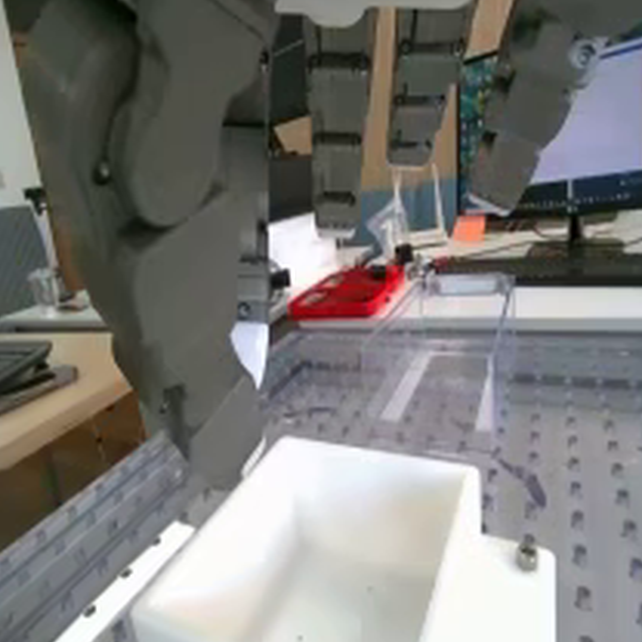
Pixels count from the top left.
What distance is the container seen at (x=415, y=510) from the camera at? Round it.
20 cm

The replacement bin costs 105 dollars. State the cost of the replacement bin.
The replacement bin costs 105 dollars.

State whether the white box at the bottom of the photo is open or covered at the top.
The white box is open at the top.

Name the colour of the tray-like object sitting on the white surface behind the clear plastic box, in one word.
Red

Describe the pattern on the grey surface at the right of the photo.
Rows of small dark marks

